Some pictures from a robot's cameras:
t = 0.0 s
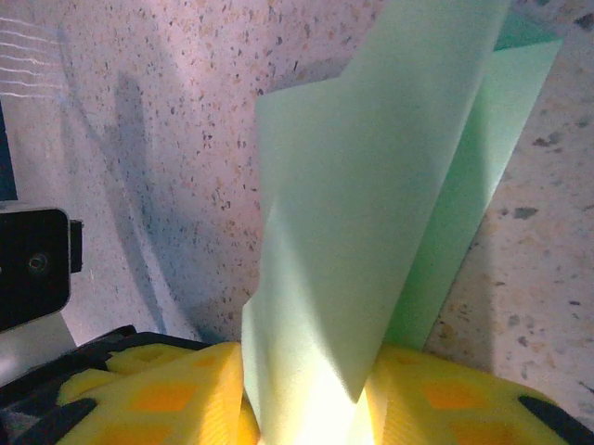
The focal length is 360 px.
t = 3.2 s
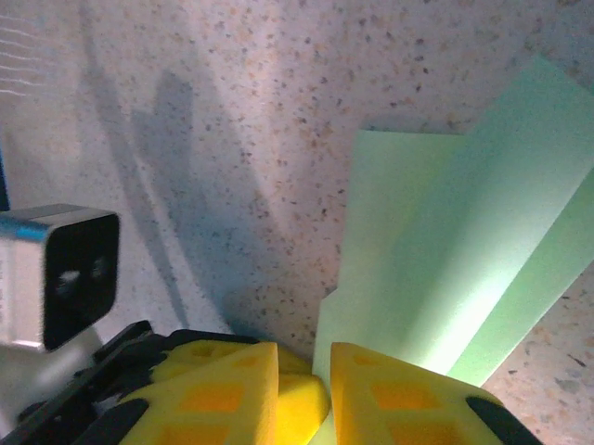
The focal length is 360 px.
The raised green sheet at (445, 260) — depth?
Approximately 10.2 cm
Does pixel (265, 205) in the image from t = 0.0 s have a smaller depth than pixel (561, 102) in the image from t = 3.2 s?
Nope
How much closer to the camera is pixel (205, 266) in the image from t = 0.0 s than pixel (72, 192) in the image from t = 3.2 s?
17.1 cm
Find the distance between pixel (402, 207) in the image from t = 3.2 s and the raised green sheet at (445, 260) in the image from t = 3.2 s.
Approximately 2.1 cm
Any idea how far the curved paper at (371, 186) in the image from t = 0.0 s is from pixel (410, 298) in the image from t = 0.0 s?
Approximately 2.8 cm
